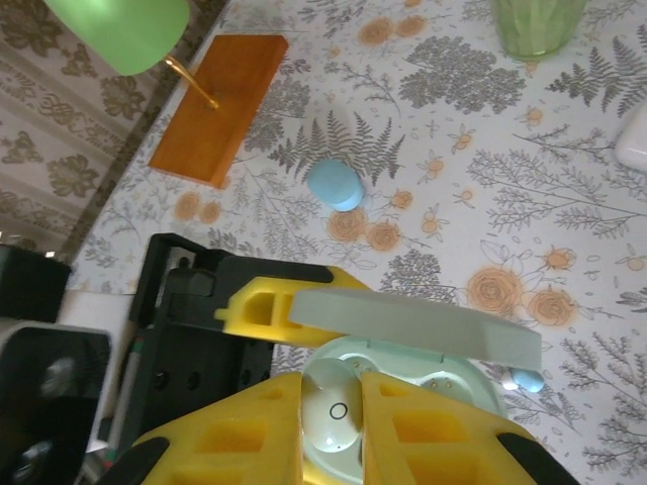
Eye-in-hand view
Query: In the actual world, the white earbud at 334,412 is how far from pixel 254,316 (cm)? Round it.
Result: 5 centimeters
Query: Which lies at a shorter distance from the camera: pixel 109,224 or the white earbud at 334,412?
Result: the white earbud at 334,412
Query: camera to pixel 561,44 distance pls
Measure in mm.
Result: 349 millimeters
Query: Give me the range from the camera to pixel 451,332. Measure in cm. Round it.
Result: 8 centimeters
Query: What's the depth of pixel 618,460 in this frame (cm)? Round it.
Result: 25 centimeters
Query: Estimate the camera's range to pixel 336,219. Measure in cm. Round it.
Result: 39 centimeters
